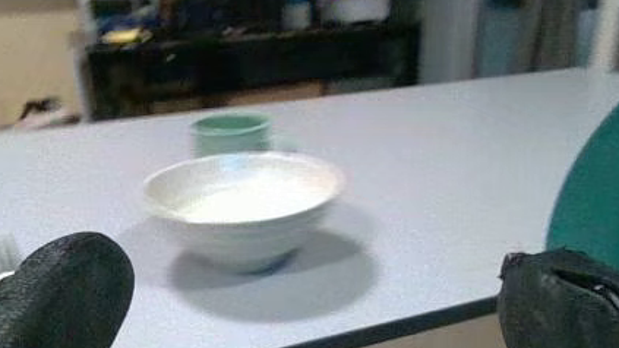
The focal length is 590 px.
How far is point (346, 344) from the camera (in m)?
0.392
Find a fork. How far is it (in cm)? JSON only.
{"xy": [2, 258], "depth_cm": 50.0}
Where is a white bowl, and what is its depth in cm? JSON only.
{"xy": [249, 203], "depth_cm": 53.5}
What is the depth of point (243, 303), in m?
0.429
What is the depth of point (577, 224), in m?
0.218
